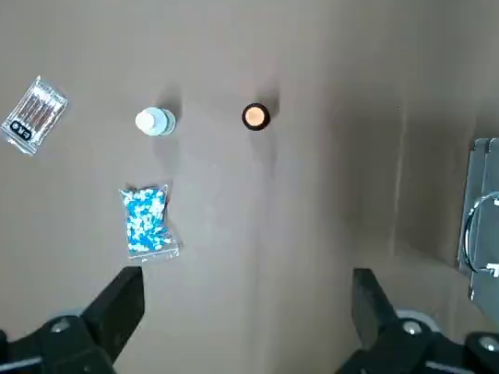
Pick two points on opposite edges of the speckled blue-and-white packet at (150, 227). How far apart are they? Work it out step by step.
Physical size ≈ 13.1 cm
Edges: (146, 187), (154, 256)
Size in the image = √((154 − 146)² + (256 − 187)²) = 69 px
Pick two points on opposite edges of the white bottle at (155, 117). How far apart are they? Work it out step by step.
Physical size ≈ 4.4 cm
Edges: (155, 108), (155, 135)
Size in the image = 135 − 108 = 27 px
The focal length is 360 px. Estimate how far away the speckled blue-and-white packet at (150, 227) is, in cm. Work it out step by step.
Depth = focal length × physical size ÷ size in the image = 360 × 13.1 ÷ 69 = 68.3 cm
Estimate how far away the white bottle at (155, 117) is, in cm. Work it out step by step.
Depth = focal length × physical size ÷ size in the image = 360 × 4.4 ÷ 27 = 58.7 cm
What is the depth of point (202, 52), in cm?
63.7
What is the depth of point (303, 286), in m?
0.67
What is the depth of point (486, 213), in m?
0.52
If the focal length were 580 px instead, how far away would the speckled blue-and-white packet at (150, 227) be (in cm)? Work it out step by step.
Depth = focal length × physical size ÷ size in the image = 580 × 13.1 ÷ 69 = 110.1 cm
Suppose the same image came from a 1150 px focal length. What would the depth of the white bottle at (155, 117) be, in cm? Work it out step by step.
Depth = focal length × physical size ÷ size in the image = 1150 × 4.4 ÷ 27 = 187.4 cm
